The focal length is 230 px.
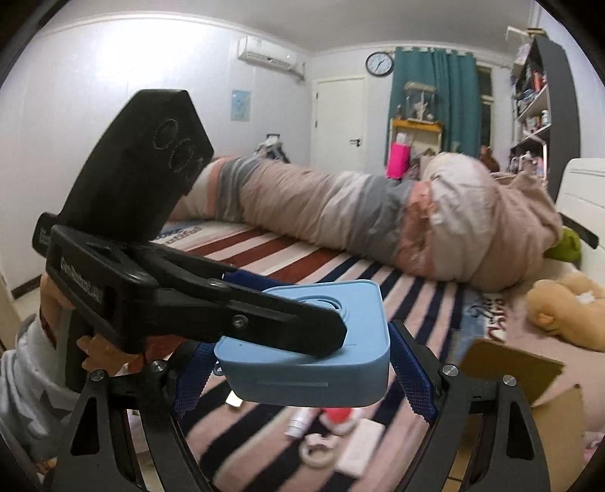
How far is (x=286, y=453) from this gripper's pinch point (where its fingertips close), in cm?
21.6

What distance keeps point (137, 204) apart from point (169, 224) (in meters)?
0.934

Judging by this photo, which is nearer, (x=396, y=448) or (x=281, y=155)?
(x=396, y=448)

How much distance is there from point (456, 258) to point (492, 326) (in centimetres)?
19.9

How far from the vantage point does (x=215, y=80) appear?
185.3cm

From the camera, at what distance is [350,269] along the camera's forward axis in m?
0.646

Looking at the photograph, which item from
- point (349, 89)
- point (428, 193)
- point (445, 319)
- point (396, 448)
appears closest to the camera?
point (396, 448)

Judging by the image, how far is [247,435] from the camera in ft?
0.747

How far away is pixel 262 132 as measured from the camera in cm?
260.1

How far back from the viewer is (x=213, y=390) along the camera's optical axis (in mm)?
284

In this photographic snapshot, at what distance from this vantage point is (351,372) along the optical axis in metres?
0.078

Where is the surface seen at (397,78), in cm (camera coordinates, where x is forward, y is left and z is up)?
(207.6, -119.3, 223.5)

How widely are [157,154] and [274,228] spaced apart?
70.8cm

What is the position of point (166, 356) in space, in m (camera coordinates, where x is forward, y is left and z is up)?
(0.322, 0.231, -0.167)

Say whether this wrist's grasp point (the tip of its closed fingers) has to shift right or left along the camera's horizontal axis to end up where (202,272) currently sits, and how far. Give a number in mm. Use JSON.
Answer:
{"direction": "left", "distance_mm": 62}

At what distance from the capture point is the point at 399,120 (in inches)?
86.86

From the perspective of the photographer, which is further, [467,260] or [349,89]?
[349,89]

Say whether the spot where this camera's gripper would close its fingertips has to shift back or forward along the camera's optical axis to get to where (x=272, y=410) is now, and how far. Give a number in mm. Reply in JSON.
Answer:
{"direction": "forward", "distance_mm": 140}

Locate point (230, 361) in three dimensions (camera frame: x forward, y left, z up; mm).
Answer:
(87, 30, -43)

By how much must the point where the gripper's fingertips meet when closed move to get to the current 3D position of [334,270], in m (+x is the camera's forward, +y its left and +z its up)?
(0.503, -0.089, 0.003)

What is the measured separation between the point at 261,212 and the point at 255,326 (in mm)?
749

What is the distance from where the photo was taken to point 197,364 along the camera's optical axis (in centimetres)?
8.5

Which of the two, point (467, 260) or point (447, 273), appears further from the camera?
point (447, 273)

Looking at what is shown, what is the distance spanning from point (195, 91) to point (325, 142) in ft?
6.684

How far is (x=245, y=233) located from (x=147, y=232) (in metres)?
0.721

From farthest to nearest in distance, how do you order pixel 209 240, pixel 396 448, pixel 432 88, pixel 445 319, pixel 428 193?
1. pixel 432 88
2. pixel 209 240
3. pixel 428 193
4. pixel 445 319
5. pixel 396 448

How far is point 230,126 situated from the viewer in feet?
7.386
